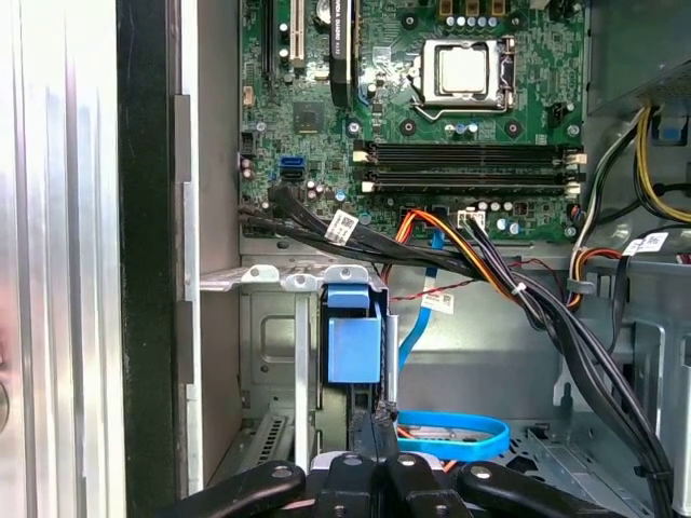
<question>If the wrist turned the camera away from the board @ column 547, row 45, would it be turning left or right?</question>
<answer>left</answer>
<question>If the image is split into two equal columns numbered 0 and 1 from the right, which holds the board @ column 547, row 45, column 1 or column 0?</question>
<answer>column 0</answer>
